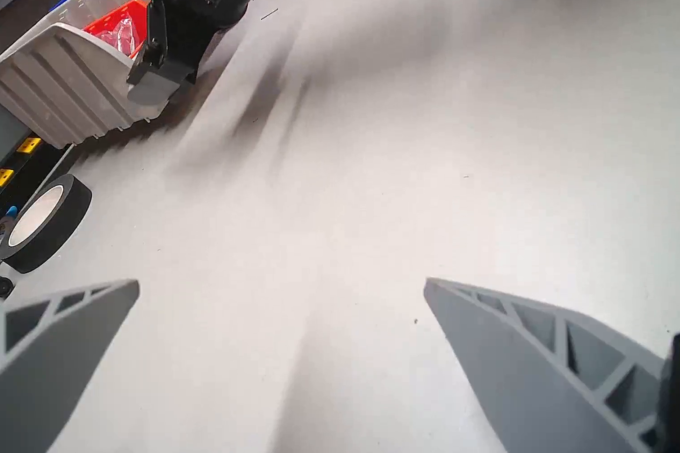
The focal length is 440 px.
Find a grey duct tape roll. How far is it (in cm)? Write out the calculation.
Location: (49, 220)
Edge pixels: (11, 265), (80, 182)
Apparent size = √((80 - 11)² + (265 - 182)²) = 108 px
Real size ≈ 10.4 cm
Depth = focal length × real size / apparent size = 440 × 10.4 / 108 = 42.4 cm
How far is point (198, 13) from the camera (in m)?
0.289
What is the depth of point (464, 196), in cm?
18.7
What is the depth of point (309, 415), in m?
0.157
